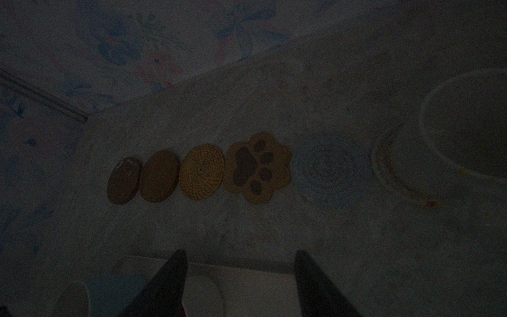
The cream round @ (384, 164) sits 9.4 inches from the gripper's fingertips.
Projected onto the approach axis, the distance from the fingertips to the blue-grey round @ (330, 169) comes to 6.3 inches.
